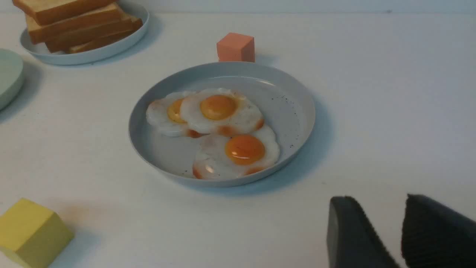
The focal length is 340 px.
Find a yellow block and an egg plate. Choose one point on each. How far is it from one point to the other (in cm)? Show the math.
Yellow block: at (32, 232), depth ≈ 23.1 cm
Egg plate: at (289, 104), depth ≈ 36.8 cm
Offset in the image plane ≈ 21.9 cm
Depth offset = 36.8 - 23.1 = 13.7 cm
Straight-line distance = √(offset in the image plane² + depth offset²) = √(21.9² + 13.7²) = 25.8 cm
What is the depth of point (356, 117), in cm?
35.0
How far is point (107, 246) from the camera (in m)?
0.26
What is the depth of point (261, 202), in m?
0.28
